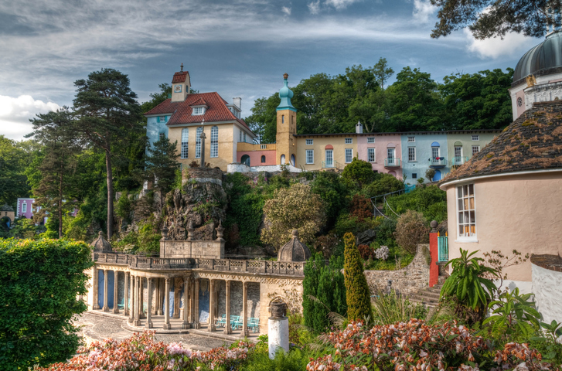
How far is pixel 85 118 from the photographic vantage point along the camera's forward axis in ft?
122

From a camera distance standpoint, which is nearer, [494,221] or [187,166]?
[494,221]

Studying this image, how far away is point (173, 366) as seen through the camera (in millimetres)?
9039

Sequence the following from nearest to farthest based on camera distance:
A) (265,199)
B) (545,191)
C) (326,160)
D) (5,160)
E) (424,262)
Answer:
(545,191) < (424,262) < (265,199) < (326,160) < (5,160)

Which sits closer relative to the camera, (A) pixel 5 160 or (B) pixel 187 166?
(B) pixel 187 166

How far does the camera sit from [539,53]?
27.7 metres

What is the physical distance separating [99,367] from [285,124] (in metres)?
34.6

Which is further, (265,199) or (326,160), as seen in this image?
(326,160)

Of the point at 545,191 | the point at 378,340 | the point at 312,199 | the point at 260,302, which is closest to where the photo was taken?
the point at 378,340

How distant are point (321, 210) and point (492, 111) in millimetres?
23863

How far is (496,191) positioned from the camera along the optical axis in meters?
12.0

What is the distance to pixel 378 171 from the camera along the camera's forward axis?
41438mm

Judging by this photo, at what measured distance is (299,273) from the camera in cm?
2291

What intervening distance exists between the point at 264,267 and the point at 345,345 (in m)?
18.4

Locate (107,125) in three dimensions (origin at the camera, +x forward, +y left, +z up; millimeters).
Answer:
(37938, 15784, 5437)

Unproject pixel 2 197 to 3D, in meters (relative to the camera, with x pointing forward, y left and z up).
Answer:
(61.09, 40.67, -1.75)

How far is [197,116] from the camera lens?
1795 inches

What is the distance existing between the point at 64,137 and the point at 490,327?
3908 cm

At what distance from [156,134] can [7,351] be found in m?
36.7

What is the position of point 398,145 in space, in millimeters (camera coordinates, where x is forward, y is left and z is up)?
(41594, -11691, 3961)

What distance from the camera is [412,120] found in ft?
146

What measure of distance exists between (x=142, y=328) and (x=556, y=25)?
26448mm

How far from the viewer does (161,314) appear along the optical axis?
31172 millimetres
